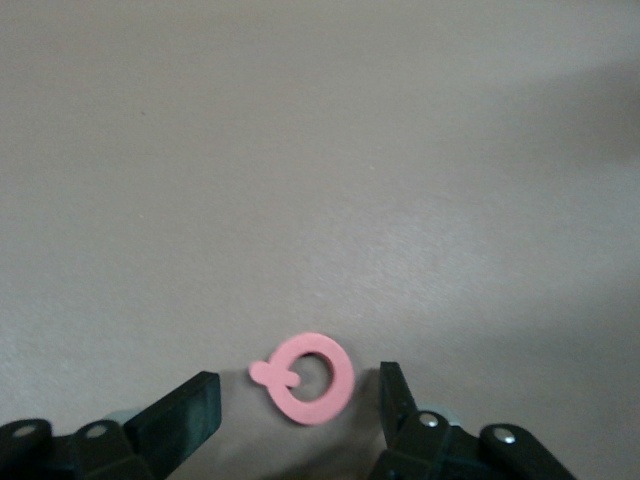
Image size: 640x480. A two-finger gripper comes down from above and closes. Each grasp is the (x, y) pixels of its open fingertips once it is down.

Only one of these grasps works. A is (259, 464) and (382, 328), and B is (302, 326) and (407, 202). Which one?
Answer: A

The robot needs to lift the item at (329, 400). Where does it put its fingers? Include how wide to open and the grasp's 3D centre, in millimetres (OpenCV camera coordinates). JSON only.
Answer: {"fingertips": [[292, 454], [319, 305]], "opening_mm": 55, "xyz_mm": [-6, 50, 147]}

